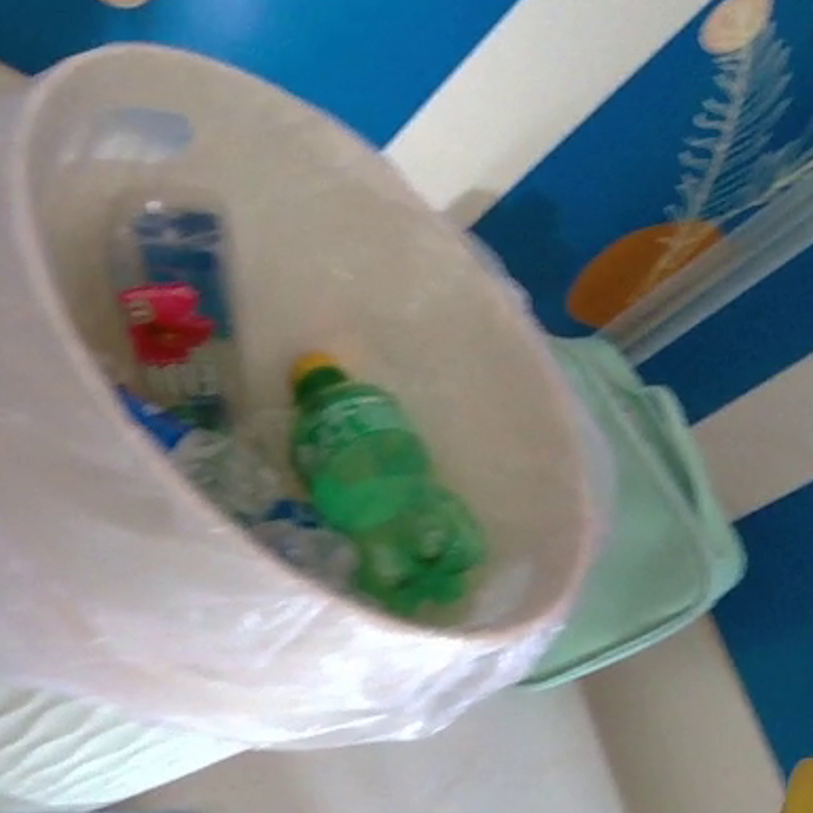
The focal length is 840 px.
How much farther forward along the gripper's axis is the bin @ [303, 170] than the fingertips in mm?
Answer: 349
How far apart sideways are the gripper tips and the green bottle @ [377, 488], and in what direction in mm? Use signs: + is right.
Answer: 11
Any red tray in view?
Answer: No
